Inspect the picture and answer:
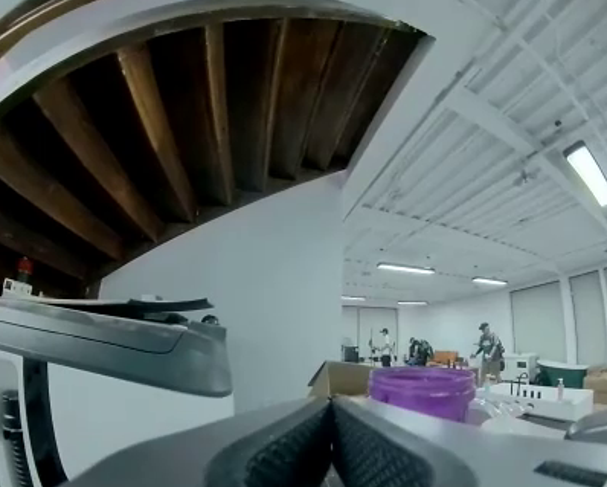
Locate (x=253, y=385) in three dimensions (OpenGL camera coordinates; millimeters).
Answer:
(-363, -965, -1385)

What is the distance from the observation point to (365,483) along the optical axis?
5.6 cm

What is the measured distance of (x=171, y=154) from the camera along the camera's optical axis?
1.065 metres

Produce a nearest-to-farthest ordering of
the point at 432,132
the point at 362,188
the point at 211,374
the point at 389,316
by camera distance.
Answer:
1. the point at 211,374
2. the point at 432,132
3. the point at 362,188
4. the point at 389,316

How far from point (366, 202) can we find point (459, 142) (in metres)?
1.203

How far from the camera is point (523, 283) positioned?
12.585 ft

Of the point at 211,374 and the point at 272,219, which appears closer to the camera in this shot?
the point at 211,374

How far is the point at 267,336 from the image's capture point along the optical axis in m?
1.518

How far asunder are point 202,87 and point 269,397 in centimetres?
179.1

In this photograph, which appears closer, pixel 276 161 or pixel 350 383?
pixel 350 383

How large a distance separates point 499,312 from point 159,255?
6.279 meters

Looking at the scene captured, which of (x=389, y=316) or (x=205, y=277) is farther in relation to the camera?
(x=389, y=316)

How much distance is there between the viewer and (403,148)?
1567mm

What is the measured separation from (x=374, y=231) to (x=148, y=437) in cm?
324.9

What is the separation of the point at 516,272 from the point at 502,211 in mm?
2765

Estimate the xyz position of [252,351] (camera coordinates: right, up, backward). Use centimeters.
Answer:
(-36.5, -73.4, -145.4)

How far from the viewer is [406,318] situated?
502.0 centimetres

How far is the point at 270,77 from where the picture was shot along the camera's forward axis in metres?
0.939

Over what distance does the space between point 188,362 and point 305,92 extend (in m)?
1.299

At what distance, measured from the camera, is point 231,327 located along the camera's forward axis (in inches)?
57.62

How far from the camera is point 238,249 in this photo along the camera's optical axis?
1626mm

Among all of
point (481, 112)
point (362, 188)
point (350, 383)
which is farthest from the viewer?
point (362, 188)

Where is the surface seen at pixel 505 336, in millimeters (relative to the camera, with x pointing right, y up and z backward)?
(4591, -1945, -3785)
